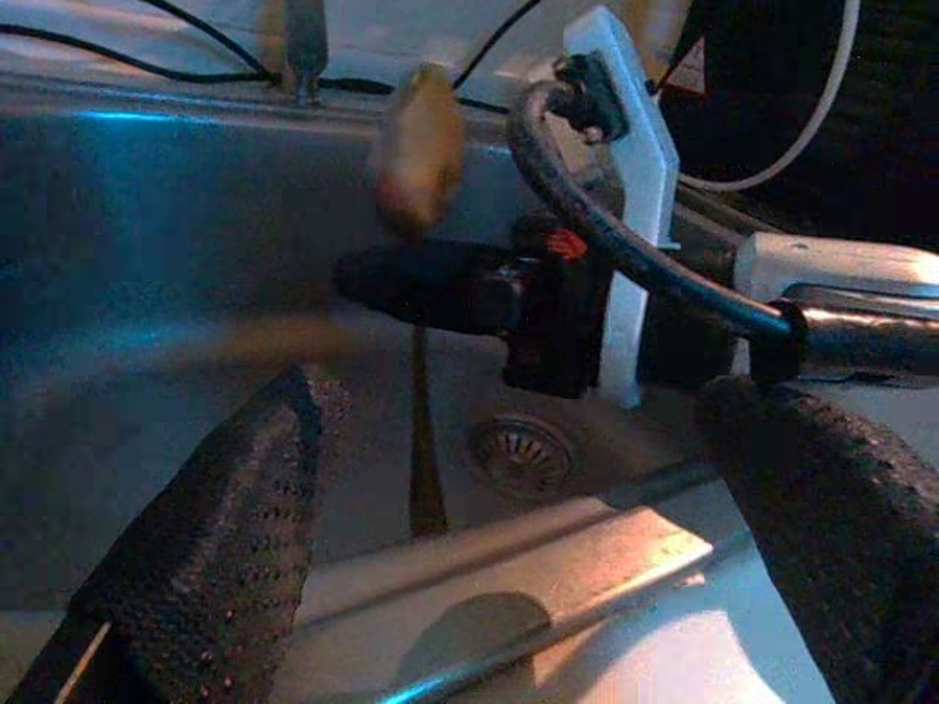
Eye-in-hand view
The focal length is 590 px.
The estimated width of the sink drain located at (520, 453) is 7 centimetres.
